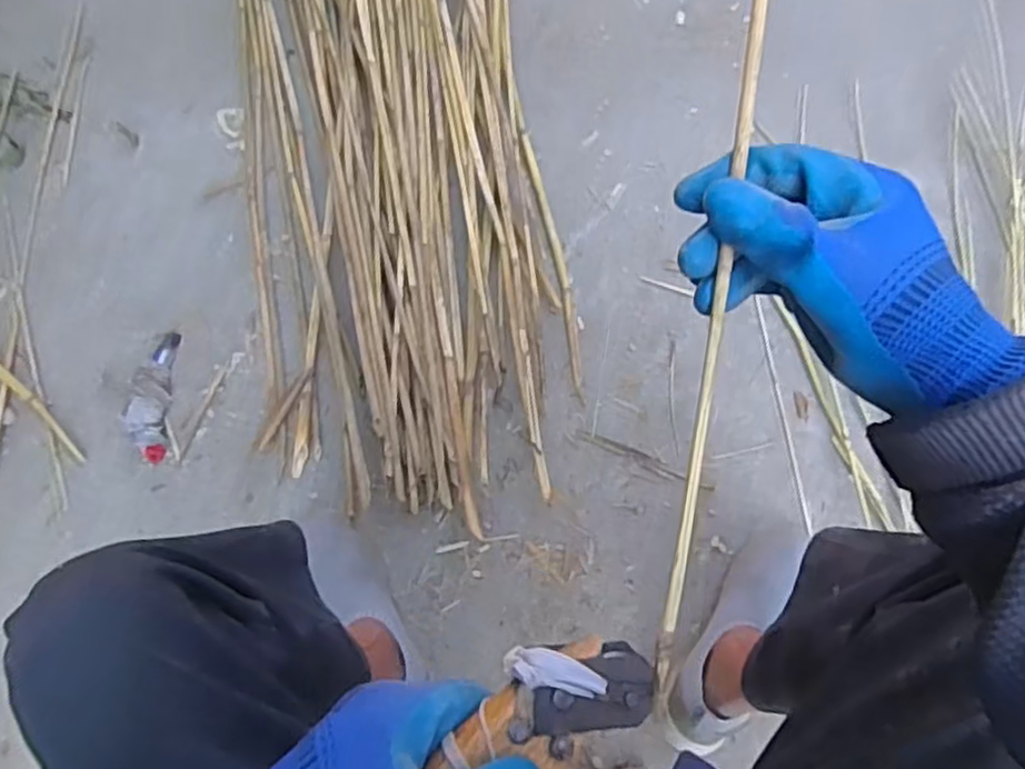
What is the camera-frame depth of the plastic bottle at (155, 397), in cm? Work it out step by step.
Edge pixels: (166, 332), (152, 464)
True size parallel to the image plane ~ 16.5 cm
Size in the image = sqrt((166 - 152)**2 + (464 - 332)**2) = 133 px
Focal length ~ 750 px
Depth = focal length * true size / size in the image = 750 * 16.5 / 133 = 93.0 cm
